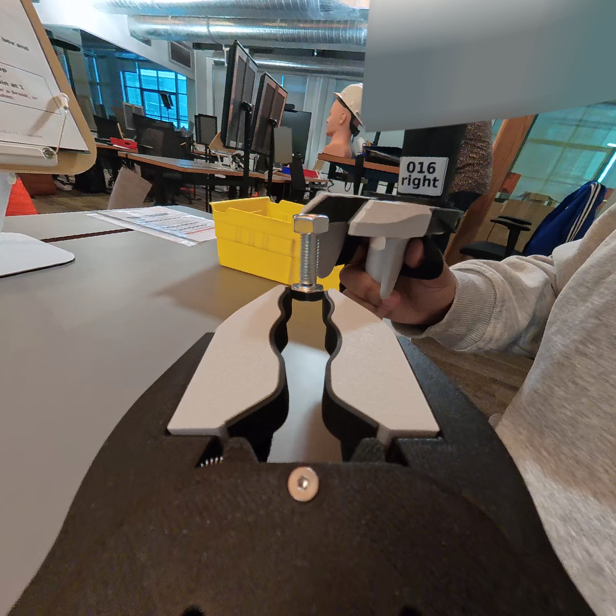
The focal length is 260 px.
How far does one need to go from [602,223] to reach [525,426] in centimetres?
19.4

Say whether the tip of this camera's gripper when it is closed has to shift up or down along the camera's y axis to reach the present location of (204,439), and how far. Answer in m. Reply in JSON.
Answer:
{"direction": "down", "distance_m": 0.041}

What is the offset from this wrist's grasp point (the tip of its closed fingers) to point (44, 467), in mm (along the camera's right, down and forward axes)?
(-154, 103, 8)

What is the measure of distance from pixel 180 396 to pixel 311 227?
0.277ft

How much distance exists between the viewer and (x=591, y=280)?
20.6cm

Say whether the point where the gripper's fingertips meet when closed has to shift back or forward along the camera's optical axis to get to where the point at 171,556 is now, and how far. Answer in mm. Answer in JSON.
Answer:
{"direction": "back", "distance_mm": 103}

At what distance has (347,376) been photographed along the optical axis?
7.8 cm

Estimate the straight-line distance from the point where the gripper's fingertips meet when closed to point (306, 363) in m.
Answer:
0.145

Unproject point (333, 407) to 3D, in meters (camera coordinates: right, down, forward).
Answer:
(0.007, 0.027, 0.071)

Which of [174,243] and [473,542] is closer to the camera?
[473,542]

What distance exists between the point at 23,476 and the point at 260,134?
150.4 centimetres

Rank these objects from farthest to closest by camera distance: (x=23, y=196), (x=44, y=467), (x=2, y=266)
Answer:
(x=23, y=196) > (x=2, y=266) > (x=44, y=467)

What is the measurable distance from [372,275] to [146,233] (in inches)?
20.75

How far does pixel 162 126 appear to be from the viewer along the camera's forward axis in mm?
3035

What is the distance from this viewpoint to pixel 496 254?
6.458 feet

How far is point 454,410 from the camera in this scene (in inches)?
2.67

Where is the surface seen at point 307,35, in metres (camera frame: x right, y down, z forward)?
(-0.003, -4.414, 4.185)

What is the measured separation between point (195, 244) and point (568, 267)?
0.571m

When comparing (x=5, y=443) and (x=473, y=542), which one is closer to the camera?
(x=473, y=542)

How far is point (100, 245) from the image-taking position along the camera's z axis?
448mm

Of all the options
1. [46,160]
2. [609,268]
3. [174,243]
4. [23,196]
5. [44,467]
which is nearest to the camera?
[44,467]

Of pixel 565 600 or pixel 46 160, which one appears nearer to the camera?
pixel 565 600

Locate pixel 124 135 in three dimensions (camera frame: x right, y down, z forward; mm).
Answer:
(-2924, -2755, 4121)

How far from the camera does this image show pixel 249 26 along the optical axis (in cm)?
442.8

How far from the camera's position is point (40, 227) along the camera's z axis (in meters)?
0.474

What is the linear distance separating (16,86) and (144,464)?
471 millimetres

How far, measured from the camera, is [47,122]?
1.034ft
